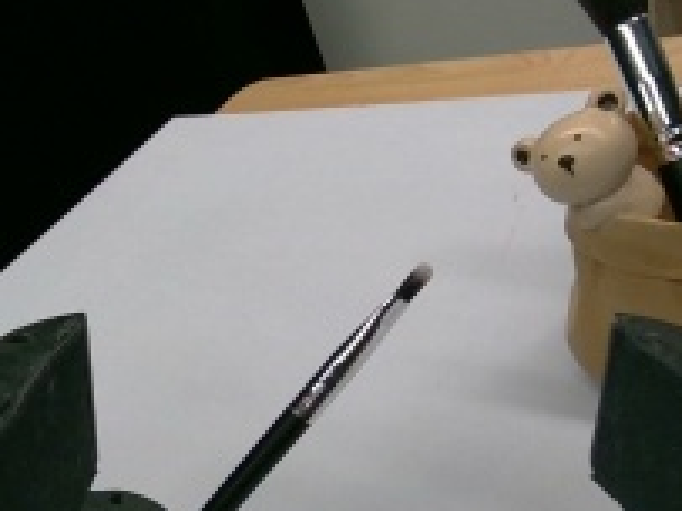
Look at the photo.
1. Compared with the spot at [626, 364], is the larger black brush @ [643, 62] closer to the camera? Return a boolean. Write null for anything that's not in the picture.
false
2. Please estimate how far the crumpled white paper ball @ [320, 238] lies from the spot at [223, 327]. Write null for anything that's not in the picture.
null
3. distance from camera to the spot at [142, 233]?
486 millimetres
